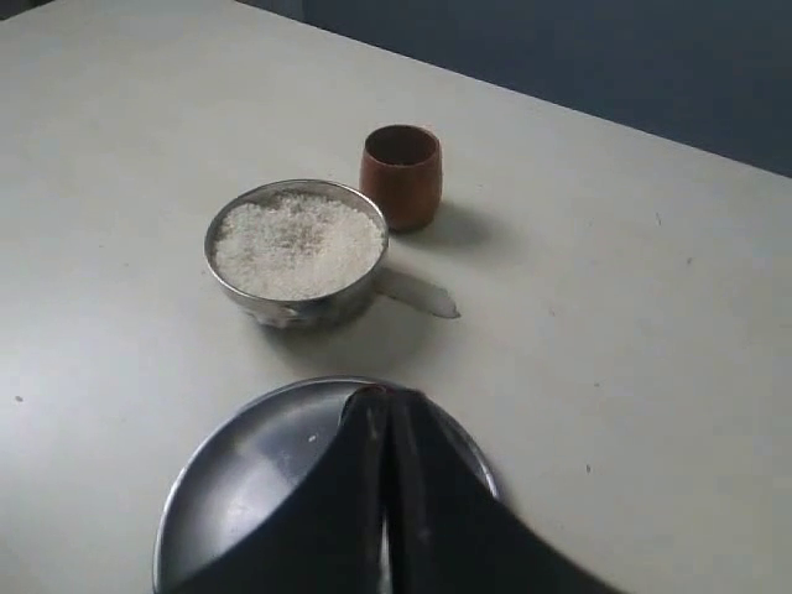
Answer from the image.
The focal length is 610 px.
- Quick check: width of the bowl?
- 133 millimeters
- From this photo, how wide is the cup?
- 70 millimeters
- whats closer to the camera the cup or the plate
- the plate
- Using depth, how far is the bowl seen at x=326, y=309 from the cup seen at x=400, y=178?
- 139 millimeters
